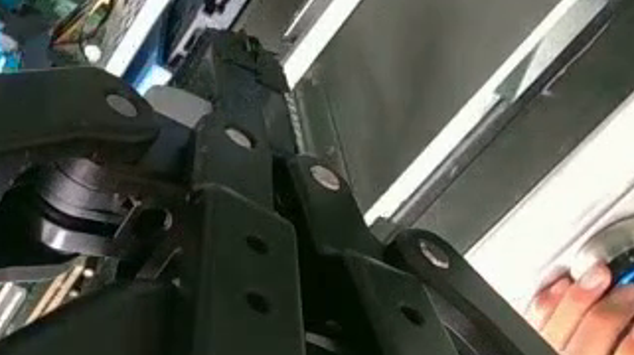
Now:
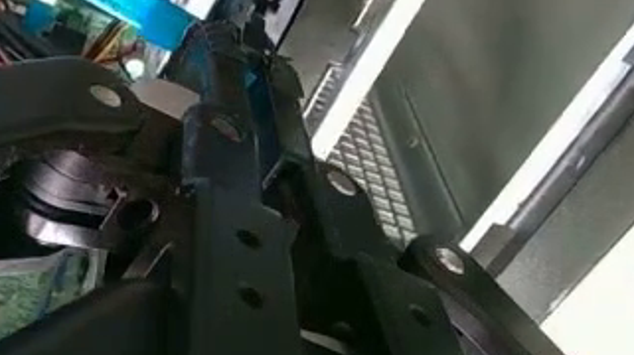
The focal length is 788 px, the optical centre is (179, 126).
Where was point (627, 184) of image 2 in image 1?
[487, 193]
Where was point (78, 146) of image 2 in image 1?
moved
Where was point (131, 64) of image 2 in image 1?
[89, 48]
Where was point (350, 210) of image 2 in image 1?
on the gripper
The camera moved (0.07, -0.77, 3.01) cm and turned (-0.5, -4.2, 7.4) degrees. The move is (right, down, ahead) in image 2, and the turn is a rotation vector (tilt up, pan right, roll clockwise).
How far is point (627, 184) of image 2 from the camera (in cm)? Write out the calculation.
Same point in image 1: (487, 193)
Lens distortion: small
Corrected for the turn = (487, 193) rotated by (0.5, 4.2, -7.4) degrees = (561, 143)
Disparity in x = 561 − 627 = -66 px
Pixels from centre = 561 − 179 = 382 px
Depth = (focal length × move right − pixels from centre × move ahead) / disparity = (788 × 0.07 − 382 × 3.01) / (-66) = (55.16 − 1149.82) / (-66) = -1094.66 / (-66) = 16.6 cm
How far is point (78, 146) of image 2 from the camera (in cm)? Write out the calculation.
Same point in image 1: it moved, so can't triangulate
Estimated depth ≈ 10.4 cm
